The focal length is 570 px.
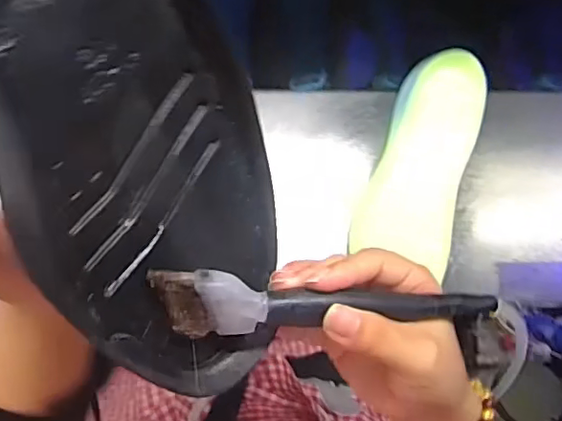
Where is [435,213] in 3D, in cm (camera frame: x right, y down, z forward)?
(16.0, 0.4, 59.5)

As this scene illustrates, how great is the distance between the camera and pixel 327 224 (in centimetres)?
63.3

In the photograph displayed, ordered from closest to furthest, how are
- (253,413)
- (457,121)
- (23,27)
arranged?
1. (23,27)
2. (253,413)
3. (457,121)

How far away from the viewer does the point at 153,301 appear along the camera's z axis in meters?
0.242

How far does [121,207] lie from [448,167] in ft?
1.455

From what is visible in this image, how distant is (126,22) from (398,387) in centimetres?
20.4

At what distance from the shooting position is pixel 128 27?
0.650 ft

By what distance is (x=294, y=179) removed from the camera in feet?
2.111

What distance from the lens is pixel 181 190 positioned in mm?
243

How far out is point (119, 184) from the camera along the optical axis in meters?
0.218

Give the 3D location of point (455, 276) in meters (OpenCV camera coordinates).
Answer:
(0.190, 0.072, 0.619)

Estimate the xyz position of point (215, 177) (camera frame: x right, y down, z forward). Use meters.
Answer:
(-0.029, -0.014, 0.253)

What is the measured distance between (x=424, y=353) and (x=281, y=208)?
391 millimetres

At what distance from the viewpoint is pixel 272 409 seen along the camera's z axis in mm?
521

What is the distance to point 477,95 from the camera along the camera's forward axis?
598 mm

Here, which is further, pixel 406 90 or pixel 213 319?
pixel 406 90

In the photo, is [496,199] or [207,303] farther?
[496,199]

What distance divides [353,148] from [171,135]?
1.380ft

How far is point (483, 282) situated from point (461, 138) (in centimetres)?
15.6

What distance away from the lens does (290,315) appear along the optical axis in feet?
0.835

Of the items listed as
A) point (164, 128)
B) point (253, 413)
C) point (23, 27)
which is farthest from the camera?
point (253, 413)

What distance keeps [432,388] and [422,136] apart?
1.250 feet
